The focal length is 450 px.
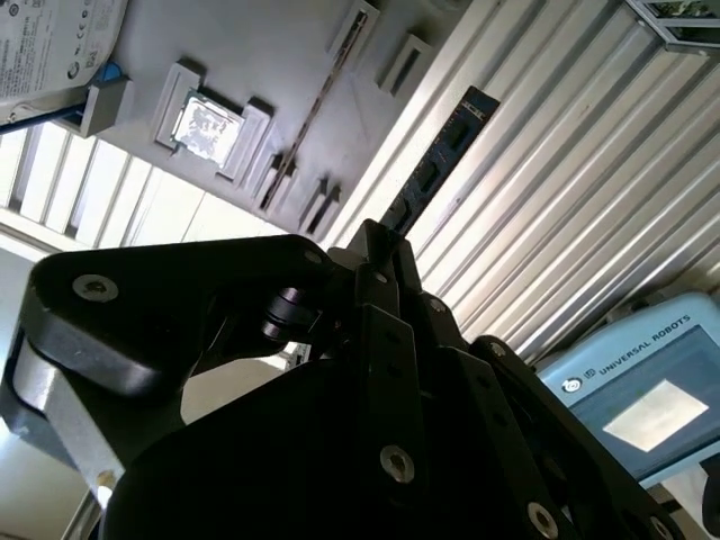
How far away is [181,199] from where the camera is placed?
12.79 inches

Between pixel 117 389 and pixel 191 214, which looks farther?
pixel 191 214

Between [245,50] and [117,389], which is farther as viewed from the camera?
[245,50]

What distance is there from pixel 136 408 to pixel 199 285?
2.5 cm

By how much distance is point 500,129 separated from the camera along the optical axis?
0.998 feet

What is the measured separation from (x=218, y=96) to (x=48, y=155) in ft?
0.435

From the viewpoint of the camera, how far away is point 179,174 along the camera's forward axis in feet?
1.015

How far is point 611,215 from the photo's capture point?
0.339 m

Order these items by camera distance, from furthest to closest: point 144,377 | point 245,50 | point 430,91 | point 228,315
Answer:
point 430,91, point 245,50, point 228,315, point 144,377

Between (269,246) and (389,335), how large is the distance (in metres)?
0.036

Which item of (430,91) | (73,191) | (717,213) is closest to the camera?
(430,91)

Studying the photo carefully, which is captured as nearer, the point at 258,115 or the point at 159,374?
the point at 159,374

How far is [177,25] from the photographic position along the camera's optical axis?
0.861 ft

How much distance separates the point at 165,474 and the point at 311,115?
26.6 centimetres

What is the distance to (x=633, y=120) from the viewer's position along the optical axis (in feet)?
0.993

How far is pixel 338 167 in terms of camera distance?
1.015ft

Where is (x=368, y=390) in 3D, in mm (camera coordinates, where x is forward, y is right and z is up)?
(73, 2, -20)

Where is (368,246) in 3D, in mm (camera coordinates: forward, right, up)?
(139, 3, 7)

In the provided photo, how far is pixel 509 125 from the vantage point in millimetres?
303

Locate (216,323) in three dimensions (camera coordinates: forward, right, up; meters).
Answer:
(0.091, -0.029, -0.011)

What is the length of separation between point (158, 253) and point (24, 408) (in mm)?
34

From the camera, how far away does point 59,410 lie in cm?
6.9

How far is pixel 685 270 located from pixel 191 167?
0.398 meters
